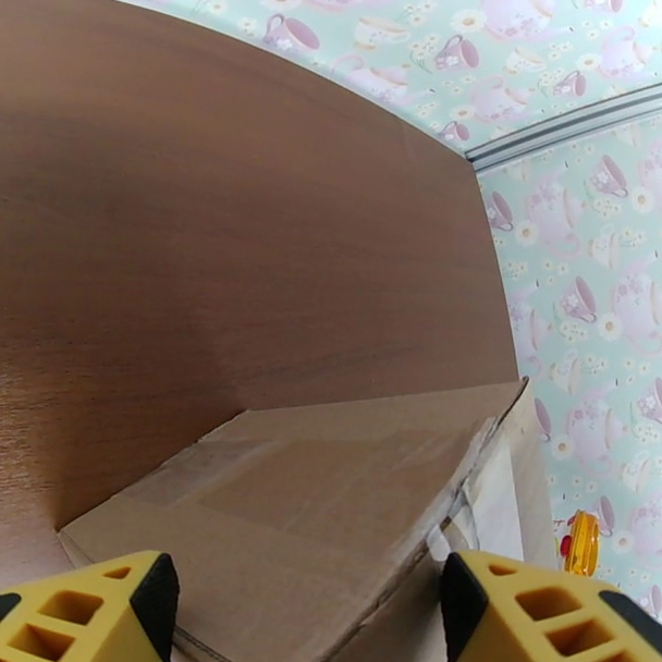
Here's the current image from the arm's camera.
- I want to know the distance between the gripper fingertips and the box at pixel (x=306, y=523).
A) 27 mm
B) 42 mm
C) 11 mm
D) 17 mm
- A) 27 mm
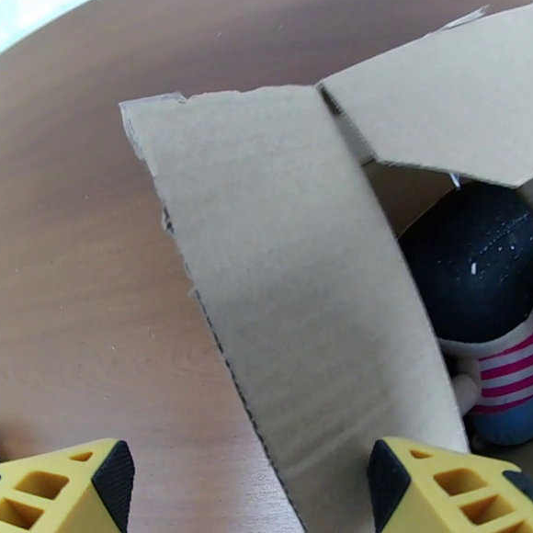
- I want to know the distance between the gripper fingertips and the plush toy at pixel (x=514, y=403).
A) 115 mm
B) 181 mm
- B) 181 mm
